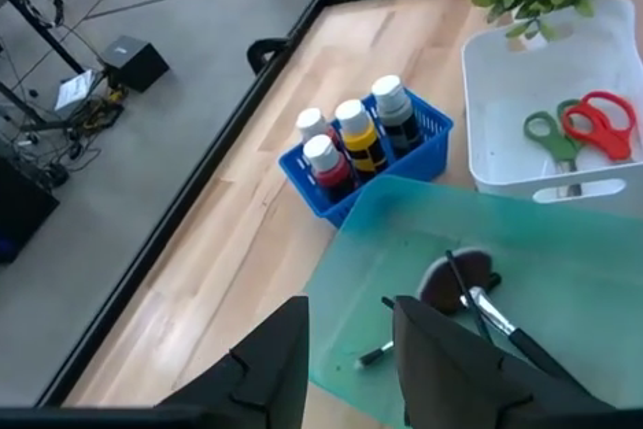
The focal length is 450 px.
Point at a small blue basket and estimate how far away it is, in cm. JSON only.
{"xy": [420, 165], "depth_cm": 41.5}
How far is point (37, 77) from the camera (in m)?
3.837
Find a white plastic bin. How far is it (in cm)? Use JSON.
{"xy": [523, 81], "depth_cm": 43.3}
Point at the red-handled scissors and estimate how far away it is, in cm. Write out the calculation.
Pixel: (605, 136)
Edges: (575, 105), (630, 137)
Apparent span = √((630 - 575)² + (137 - 105)²) = 64 px
True span ≈ 5.5 cm
Distance = focal length × true span / apparent span = 450 × 5.5 / 64 = 38.7 cm
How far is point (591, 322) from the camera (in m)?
0.314
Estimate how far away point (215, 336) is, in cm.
45.2
